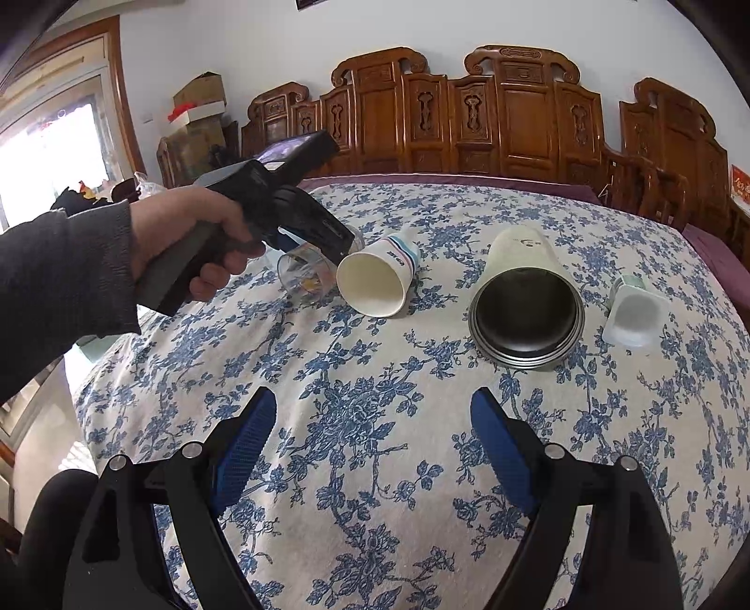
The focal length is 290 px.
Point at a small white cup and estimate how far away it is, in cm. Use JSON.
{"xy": [373, 278], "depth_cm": 28.2}
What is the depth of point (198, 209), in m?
0.16
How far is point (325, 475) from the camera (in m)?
0.17
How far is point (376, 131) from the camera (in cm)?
122.9
